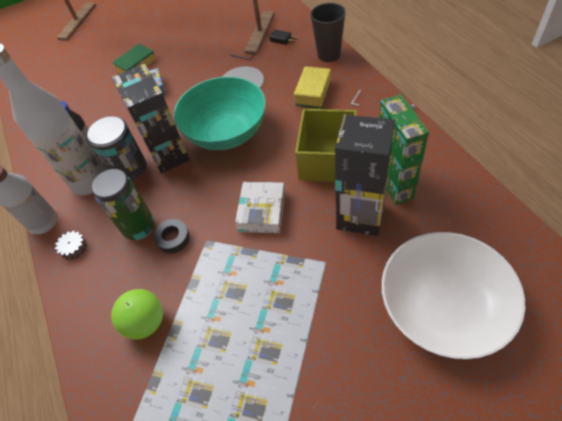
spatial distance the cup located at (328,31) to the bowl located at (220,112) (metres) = 0.28
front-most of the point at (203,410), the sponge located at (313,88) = point at (203,410)
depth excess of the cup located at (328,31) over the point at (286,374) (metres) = 0.30
